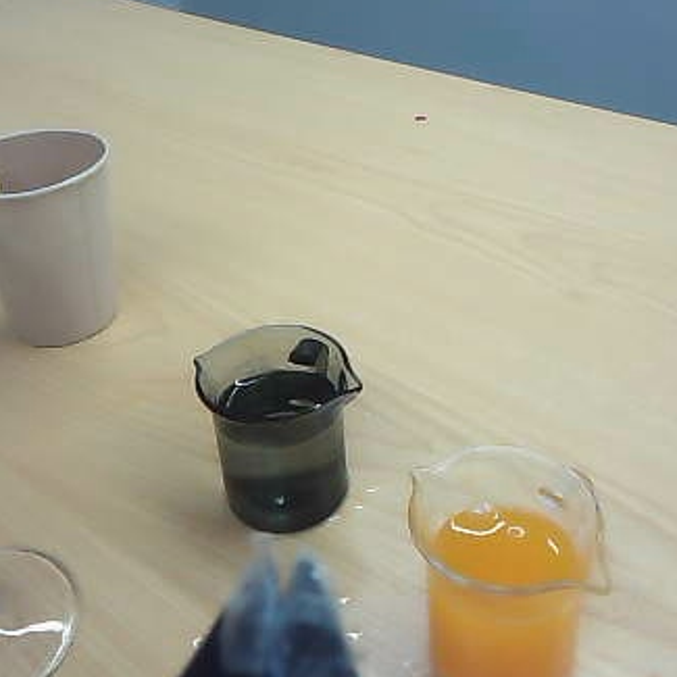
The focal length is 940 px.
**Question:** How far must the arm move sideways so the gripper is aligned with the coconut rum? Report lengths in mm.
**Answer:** 31 mm left, roughly.

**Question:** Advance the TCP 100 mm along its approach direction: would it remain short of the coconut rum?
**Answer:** yes

